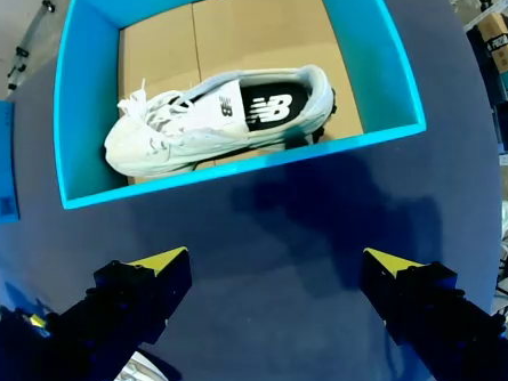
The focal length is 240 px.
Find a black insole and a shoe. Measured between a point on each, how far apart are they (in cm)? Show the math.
Black insole: pixel (272, 104), depth ≈ 27.4 cm
Shoe: pixel (239, 112), depth ≈ 21.4 cm
Offset in the image plane ≈ 3.7 cm
Depth offset = 27.4 − 21.4 = 6.0 cm
Distance = √(offset in the image plane² + depth offset²) = √(3.7² + 6.0²) = 7.0 cm
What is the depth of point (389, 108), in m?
0.23
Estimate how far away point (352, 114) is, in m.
0.32
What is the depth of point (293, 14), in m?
0.32
